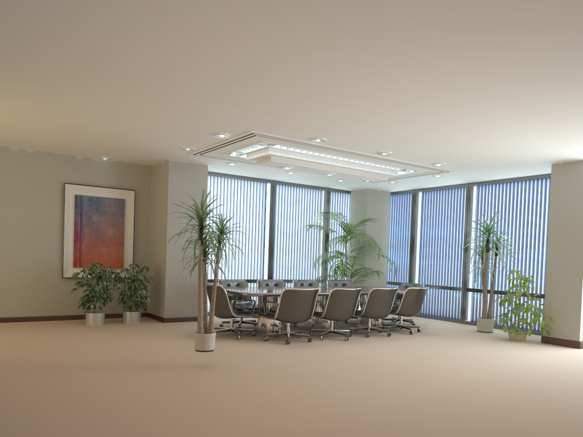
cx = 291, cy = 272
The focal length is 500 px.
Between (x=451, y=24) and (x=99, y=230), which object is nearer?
(x=451, y=24)

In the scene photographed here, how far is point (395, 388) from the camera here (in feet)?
16.9

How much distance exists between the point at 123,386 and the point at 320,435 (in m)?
2.17

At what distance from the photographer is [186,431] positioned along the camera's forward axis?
371 centimetres

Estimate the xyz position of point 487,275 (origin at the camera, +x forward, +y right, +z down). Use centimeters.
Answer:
(1059, 414, 8)

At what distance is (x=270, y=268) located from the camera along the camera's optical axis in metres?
11.5

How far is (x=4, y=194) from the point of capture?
8.64 meters

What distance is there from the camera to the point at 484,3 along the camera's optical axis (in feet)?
10.9

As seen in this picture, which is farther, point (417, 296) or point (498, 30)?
point (417, 296)

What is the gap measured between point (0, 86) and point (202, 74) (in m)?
2.35

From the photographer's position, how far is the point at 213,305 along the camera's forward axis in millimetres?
5822

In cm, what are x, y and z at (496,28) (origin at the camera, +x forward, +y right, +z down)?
(367, 150, -178)

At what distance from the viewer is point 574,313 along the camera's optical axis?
817cm

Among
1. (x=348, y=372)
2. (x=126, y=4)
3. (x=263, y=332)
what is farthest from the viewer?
(x=263, y=332)

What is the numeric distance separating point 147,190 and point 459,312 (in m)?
7.15

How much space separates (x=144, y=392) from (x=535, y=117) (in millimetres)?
5259

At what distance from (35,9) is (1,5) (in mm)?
219

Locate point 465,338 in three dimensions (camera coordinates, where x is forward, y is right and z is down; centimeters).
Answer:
(873, 302, 117)

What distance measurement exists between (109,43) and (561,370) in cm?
626

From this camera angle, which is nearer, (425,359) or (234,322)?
(425,359)

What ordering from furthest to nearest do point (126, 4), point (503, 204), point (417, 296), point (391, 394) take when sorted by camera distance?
1. point (503, 204)
2. point (417, 296)
3. point (391, 394)
4. point (126, 4)

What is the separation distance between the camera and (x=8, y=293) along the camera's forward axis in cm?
875

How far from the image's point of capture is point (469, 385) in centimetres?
541
